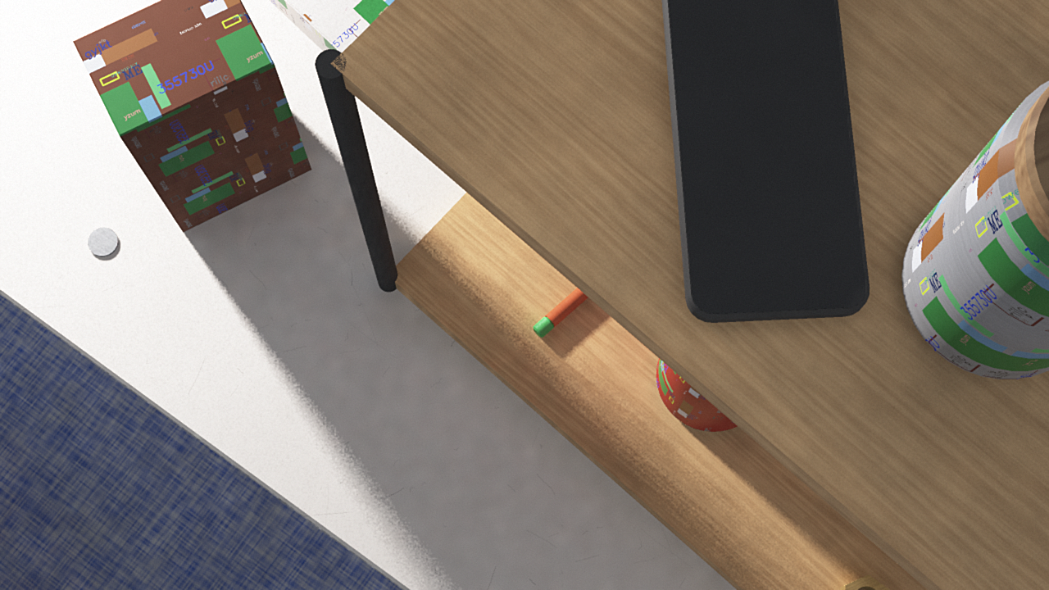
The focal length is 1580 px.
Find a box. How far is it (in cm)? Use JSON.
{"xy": [196, 104], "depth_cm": 82.7}
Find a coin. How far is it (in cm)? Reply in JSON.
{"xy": [102, 242], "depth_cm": 97.4}
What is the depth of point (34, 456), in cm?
180.6
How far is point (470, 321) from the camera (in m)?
0.950
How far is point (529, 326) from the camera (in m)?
0.949
